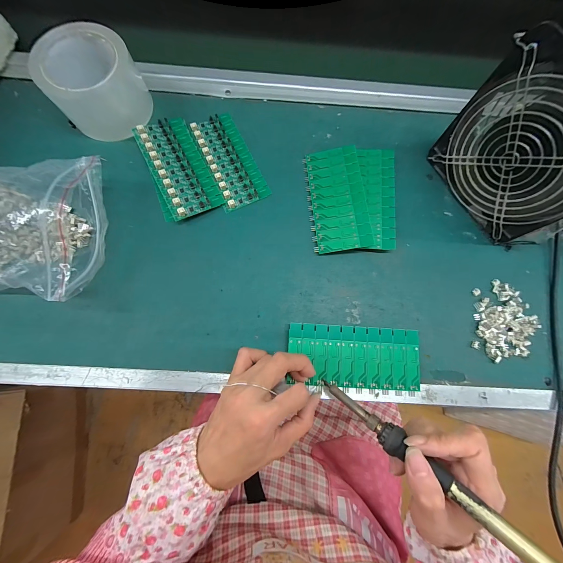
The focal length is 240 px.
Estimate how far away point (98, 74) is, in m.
0.26
